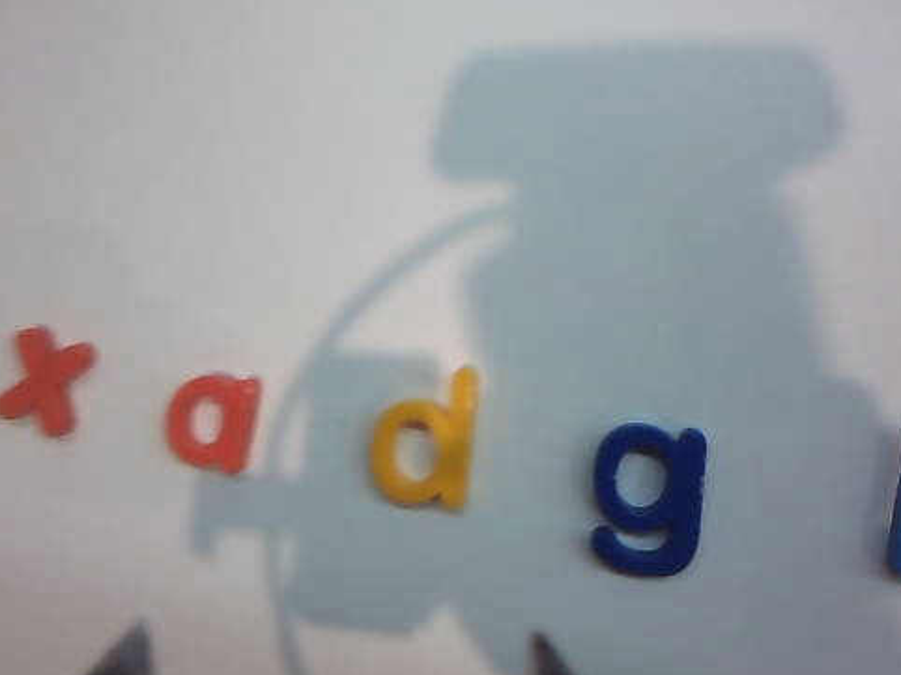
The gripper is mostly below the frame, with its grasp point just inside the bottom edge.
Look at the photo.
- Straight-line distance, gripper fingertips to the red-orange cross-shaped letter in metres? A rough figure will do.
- Roughly 0.15 m
